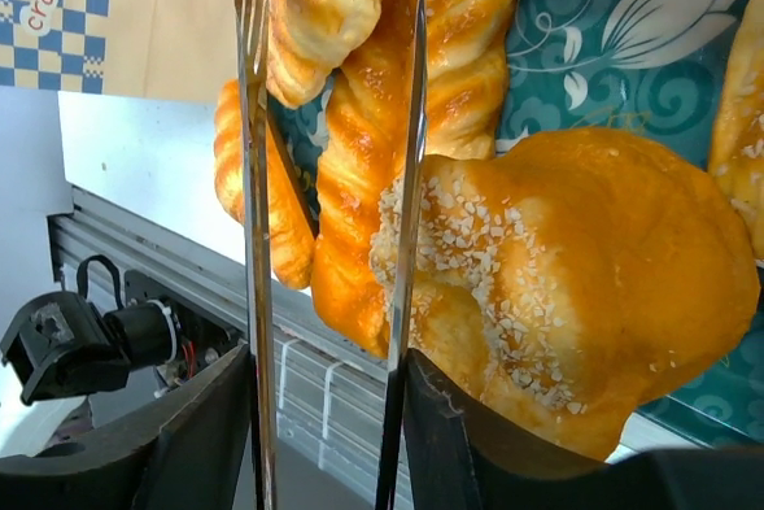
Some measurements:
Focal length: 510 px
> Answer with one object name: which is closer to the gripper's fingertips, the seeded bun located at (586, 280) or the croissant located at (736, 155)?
the seeded bun
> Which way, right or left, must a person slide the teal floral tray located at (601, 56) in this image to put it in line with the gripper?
left
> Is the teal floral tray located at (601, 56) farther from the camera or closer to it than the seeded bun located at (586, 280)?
farther
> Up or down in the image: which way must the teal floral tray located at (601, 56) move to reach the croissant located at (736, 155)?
down
